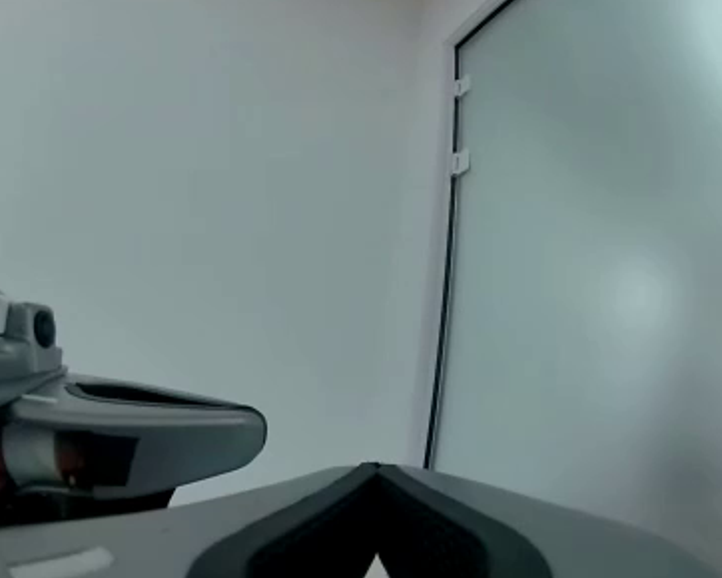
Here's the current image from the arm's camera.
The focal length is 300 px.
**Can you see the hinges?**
Yes

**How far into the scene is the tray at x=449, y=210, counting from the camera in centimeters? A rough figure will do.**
This photo doesn't show any tray.

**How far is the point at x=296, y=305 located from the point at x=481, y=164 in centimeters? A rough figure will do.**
About 61 centimetres

